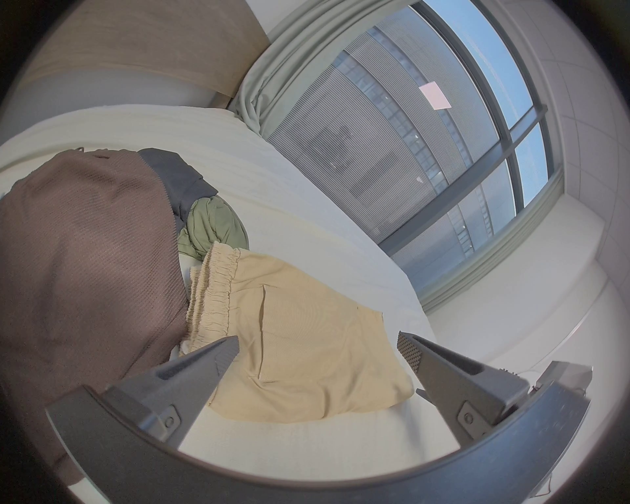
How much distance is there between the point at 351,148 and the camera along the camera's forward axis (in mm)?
1047

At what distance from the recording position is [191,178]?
212 mm

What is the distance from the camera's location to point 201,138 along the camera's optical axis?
374mm

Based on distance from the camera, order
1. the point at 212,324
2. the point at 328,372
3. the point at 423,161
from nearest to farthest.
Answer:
the point at 212,324
the point at 328,372
the point at 423,161

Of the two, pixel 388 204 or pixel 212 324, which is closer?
pixel 212 324

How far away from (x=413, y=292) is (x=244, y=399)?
147.7 cm

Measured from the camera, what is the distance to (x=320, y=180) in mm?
1182

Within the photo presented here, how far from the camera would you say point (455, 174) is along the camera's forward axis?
110.4 centimetres

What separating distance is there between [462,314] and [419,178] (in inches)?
60.57

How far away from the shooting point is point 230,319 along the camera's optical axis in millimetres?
155

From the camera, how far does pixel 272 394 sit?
0.140 meters

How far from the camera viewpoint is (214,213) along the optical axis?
219mm

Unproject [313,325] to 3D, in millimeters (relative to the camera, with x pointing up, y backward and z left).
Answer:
(-109, -242, 2)

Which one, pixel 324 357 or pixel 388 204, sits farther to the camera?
pixel 388 204

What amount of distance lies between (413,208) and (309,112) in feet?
3.623

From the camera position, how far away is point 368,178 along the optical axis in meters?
1.178

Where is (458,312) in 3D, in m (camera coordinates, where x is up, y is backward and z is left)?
(-0.667, -1.491, -1.614)

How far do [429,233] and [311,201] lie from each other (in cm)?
117.2

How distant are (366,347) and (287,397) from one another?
20.4 cm

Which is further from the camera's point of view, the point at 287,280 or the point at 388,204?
the point at 388,204

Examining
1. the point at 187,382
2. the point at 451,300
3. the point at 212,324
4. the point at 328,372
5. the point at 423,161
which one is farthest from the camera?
the point at 451,300

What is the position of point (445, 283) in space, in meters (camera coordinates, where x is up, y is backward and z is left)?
(-0.319, -1.462, -1.329)

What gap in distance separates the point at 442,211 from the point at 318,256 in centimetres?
130.1
